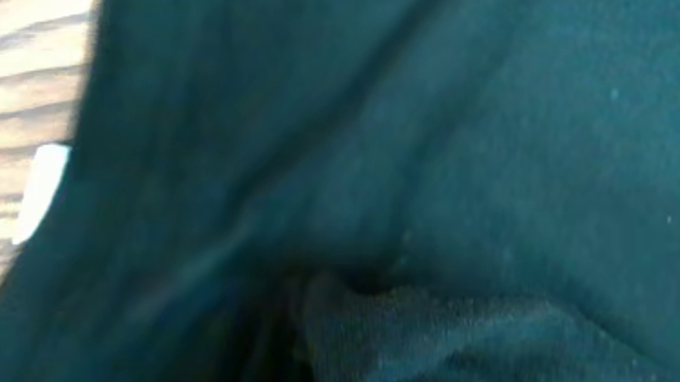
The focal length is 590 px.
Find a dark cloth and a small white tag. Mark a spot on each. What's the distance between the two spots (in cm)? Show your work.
Dark cloth: pixel (501, 73), depth ≈ 15.6 cm
Small white tag: pixel (49, 158), depth ≈ 14.9 cm
Gap across the image ≈ 11.9 cm
Depth gap = 15.6 − 14.9 = 0.7 cm
Distance = √(gap across the image² + depth gap²) = √(11.9² + 0.7²) = 11.9 cm
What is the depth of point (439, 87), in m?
0.155
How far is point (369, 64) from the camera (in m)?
0.153
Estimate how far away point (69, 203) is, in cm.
15.1
